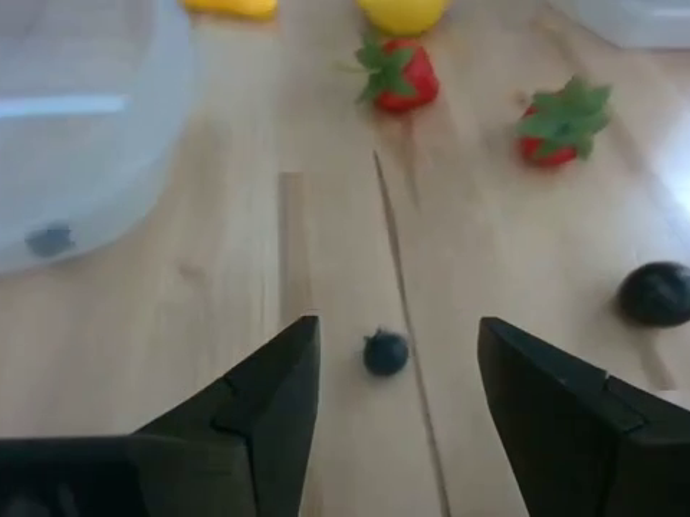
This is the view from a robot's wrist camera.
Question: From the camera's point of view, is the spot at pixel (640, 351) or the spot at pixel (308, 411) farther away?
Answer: The spot at pixel (640, 351)

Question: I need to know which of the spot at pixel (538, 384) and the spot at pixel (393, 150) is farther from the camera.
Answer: The spot at pixel (393, 150)

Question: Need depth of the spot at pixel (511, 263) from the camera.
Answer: 18.2 cm

